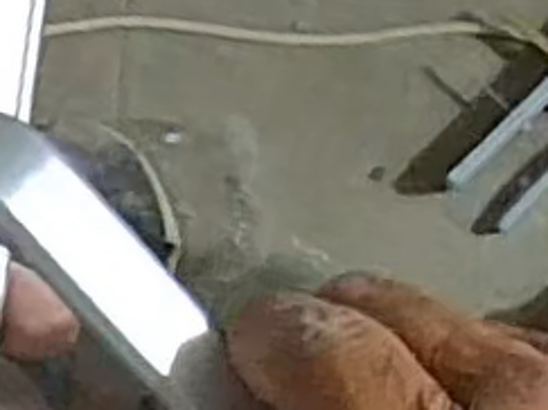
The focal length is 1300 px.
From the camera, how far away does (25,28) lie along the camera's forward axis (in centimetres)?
30.1

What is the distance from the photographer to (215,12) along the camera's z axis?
94.9cm

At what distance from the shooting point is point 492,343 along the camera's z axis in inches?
9.53

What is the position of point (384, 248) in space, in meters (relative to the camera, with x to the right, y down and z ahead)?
(0.076, 0.030, 0.901)

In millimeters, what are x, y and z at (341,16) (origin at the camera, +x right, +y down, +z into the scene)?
(48, -133, 938)

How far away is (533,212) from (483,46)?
0.119 m

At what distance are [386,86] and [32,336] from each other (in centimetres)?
63.6

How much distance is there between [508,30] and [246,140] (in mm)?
194

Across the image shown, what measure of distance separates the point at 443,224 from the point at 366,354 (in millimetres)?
655

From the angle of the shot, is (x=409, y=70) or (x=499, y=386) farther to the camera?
(x=409, y=70)

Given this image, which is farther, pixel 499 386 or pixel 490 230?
pixel 490 230

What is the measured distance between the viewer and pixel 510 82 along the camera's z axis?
0.865 meters

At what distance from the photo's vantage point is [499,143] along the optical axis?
860 millimetres

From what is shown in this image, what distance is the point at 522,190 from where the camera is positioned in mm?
866

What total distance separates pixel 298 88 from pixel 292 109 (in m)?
0.015

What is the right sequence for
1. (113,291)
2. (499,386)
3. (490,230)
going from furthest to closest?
1. (490,230)
2. (113,291)
3. (499,386)

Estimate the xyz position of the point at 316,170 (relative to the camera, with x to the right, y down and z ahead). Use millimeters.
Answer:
(30, -24, 922)

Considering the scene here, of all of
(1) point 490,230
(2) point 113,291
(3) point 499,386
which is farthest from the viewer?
(1) point 490,230

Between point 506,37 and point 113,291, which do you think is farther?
point 506,37

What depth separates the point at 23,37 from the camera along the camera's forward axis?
30.1 centimetres

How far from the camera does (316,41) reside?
0.924 meters

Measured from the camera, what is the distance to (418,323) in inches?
9.94

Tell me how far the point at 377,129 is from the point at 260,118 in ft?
0.281
